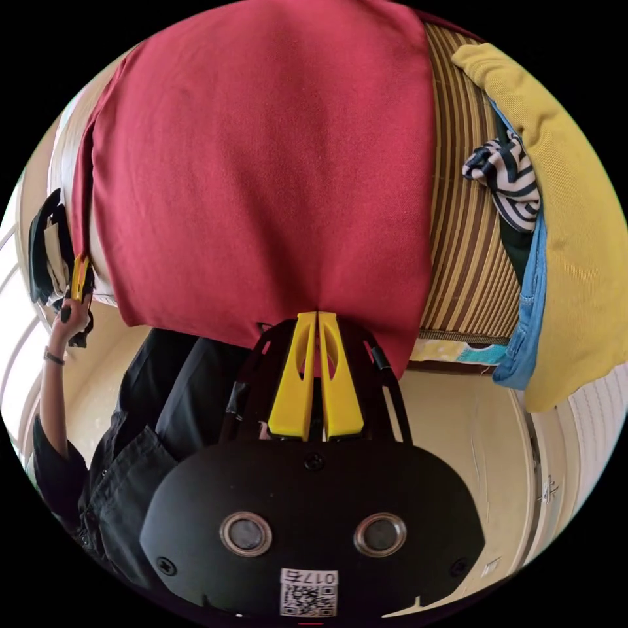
[request] Report the depth value at the spot at (242, 464).
(1) 0.042 m
(2) 0.070 m
[reply] (1) 0.042 m
[request] Compute the depth of the spot at (256, 454) in camera coordinates.
(1) 0.046 m
(2) 0.081 m
(3) 0.143 m
[reply] (1) 0.046 m
[request] Estimate the real-world distance between the spot at (256, 454) and the spot at (242, 464).
[reply] 0.006 m
